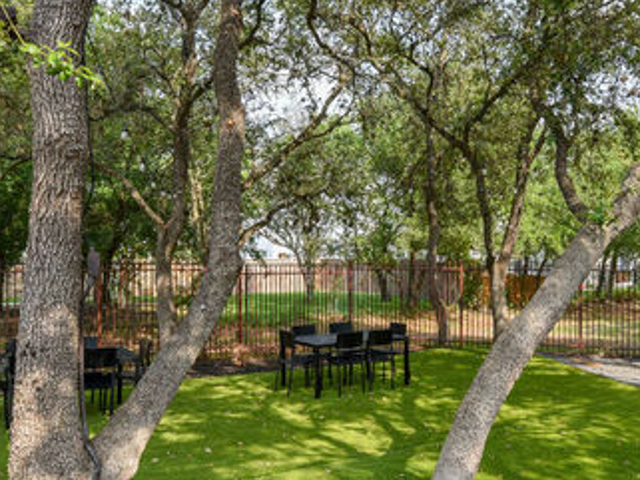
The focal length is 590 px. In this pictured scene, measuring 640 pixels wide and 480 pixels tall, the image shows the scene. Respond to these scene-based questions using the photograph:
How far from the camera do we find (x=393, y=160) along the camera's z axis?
908 inches

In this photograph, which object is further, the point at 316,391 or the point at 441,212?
the point at 441,212

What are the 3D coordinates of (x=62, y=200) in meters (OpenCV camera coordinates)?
(-1.44, -0.23, 3.67)

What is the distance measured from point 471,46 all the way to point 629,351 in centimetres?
891

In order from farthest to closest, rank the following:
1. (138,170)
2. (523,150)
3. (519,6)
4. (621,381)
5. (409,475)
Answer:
1. (138,170)
2. (523,150)
3. (621,381)
4. (519,6)
5. (409,475)

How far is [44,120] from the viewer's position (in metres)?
3.70

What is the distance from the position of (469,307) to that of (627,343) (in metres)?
8.85

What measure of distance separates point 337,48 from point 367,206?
13275 mm

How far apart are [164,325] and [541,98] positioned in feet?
25.2

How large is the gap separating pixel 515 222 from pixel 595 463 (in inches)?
289

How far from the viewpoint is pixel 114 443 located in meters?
4.05

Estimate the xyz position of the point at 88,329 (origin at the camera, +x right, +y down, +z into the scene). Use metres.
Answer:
(-5.42, 2.18, 15.27)

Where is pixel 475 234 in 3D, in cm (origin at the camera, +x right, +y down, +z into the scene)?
(730, -28, 2634)

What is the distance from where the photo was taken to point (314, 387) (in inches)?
436

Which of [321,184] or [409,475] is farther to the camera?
[321,184]

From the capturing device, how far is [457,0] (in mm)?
7890

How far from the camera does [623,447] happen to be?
6.60 m

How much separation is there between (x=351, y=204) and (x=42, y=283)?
17984 millimetres

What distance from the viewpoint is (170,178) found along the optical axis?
1850 cm

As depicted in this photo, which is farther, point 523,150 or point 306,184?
point 306,184

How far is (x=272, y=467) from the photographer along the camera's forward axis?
6525 mm

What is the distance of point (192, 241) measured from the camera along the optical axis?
1999 centimetres

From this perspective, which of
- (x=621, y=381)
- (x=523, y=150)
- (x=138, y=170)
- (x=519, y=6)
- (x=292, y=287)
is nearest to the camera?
(x=519, y=6)
